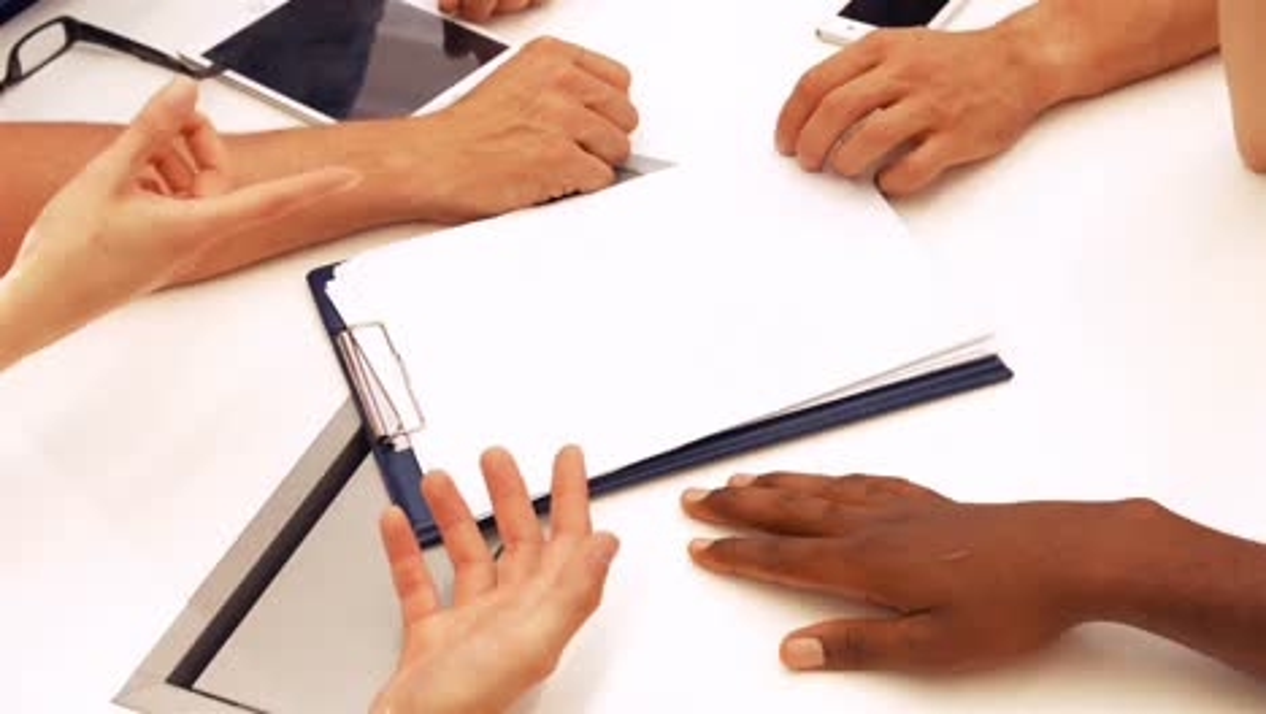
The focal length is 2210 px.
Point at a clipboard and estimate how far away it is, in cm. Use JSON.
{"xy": [661, 463], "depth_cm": 100.7}
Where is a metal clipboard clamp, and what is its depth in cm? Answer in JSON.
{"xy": [380, 385], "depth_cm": 104.2}
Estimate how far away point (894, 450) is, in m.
1.008
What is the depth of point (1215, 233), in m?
1.086
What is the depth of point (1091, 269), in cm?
107.3
